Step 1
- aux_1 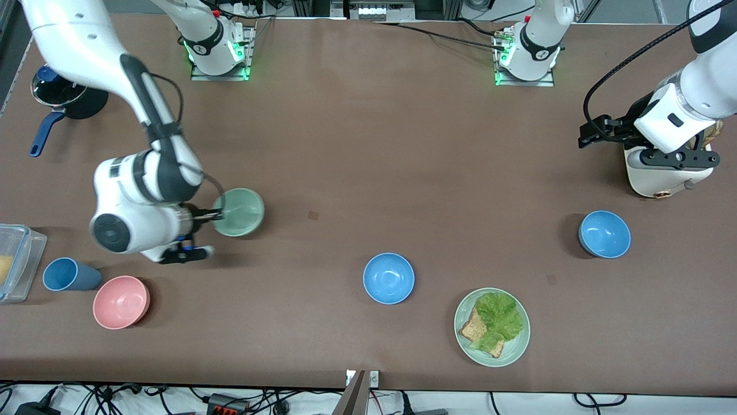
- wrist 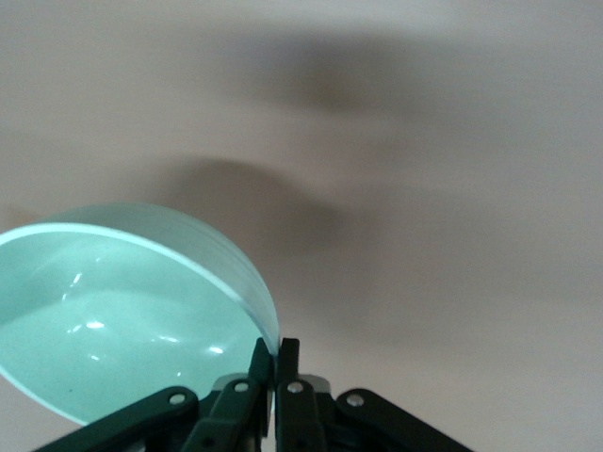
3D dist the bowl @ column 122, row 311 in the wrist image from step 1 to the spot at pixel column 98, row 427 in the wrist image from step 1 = 9.8 centimetres
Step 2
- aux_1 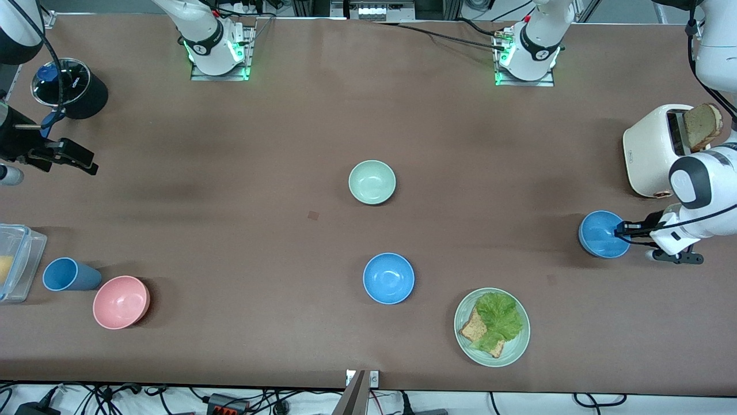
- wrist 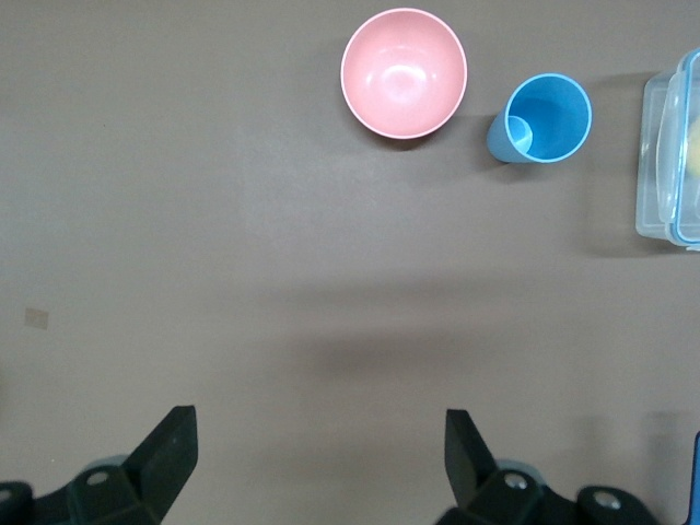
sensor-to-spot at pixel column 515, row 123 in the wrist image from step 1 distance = 20.1 centimetres
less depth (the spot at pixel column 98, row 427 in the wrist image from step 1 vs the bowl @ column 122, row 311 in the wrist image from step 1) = the spot at pixel column 98, row 427 in the wrist image from step 1
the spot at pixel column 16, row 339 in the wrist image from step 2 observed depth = 54.3 centimetres
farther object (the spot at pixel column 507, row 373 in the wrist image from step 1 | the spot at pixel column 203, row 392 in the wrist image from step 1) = the spot at pixel column 507, row 373 in the wrist image from step 1
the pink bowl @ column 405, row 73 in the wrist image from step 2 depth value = 48.7 centimetres
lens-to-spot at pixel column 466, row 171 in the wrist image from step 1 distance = 21.7 centimetres
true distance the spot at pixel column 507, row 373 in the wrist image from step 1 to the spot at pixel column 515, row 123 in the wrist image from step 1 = 20.5 centimetres
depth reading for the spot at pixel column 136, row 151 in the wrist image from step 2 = 51.5 centimetres
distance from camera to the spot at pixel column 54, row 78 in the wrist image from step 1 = 21.7 centimetres
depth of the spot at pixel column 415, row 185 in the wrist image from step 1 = 22.5 centimetres
